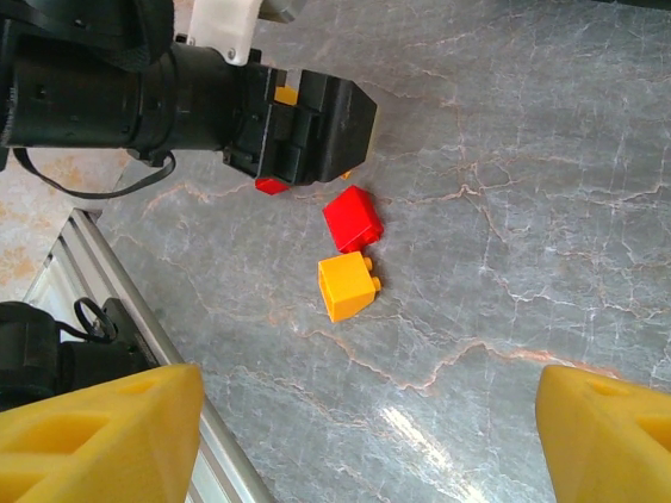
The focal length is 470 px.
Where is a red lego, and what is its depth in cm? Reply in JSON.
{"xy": [355, 225], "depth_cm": 31.7}
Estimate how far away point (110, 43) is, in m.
0.179
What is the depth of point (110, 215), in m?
0.573
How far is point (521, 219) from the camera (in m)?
0.267
